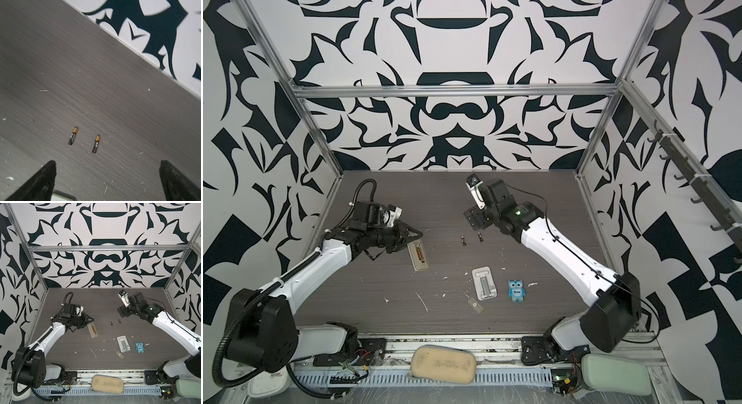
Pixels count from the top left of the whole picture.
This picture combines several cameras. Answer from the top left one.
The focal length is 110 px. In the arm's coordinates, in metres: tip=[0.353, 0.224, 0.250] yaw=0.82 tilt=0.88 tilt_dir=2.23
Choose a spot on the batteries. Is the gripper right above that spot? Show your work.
Batteries: pixel (72, 137)
Spot straight below the gripper: (91, 156)
Error right in the picture: about -0.053 m
Error up in the picture: about 0.045 m
Picture right, in the arm's axes = (cos(yaw), sin(yaw)) = (cos(0.82), sin(0.82)) = (0.682, 0.731)
Picture up, in the arm's axes = (-sin(yaw), cos(yaw)) = (-0.731, 0.682)
Move = error right * picture right + error up * picture up = -0.053 * (0.682, 0.731) + 0.045 * (-0.731, 0.682) = (-0.069, -0.008) m
Target = tip + move = (0.353, 0.224) + (-0.069, -0.008) = (0.284, 0.216) m
Length of the move = sqrt((-0.069)^2 + (-0.008)^2) = 0.069 m
Lined up (within 0.02 m)? 0.069 >= 0.02, so no
